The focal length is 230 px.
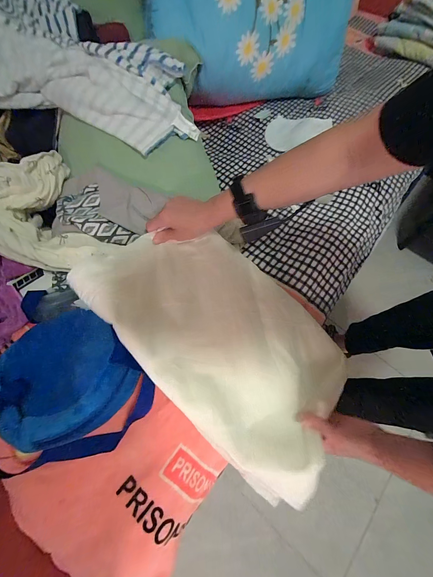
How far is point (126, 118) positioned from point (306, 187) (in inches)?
16.29

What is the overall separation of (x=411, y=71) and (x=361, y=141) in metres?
1.12

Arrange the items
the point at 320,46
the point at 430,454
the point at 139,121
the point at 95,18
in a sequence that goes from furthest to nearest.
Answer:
1. the point at 95,18
2. the point at 320,46
3. the point at 139,121
4. the point at 430,454

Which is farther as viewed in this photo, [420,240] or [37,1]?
[420,240]

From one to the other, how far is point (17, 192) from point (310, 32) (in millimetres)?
959

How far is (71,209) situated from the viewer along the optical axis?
464 millimetres

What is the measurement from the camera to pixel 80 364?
0.35 meters

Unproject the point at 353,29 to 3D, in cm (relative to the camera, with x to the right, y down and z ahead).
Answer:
(65.1, -124.2, 107.2)

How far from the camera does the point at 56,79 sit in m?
0.49

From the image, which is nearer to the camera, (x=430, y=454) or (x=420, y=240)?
(x=430, y=454)

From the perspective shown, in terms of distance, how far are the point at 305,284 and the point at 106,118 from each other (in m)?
0.57

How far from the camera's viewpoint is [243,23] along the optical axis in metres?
0.64

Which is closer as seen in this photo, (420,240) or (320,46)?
(320,46)

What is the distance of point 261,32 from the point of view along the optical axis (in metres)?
0.67

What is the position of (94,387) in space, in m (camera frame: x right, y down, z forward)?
(-0.169, 0.136, 0.322)

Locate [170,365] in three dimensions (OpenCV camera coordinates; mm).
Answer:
(-69, 112, 346)

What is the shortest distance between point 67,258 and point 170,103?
1.328ft

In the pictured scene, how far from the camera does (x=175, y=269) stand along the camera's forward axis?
0.40 m

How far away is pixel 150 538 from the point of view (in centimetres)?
34.1

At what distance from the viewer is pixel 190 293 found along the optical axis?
0.39m

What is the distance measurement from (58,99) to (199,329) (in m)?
0.59

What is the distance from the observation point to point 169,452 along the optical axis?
1.226 feet

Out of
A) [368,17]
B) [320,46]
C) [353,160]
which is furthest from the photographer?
[368,17]
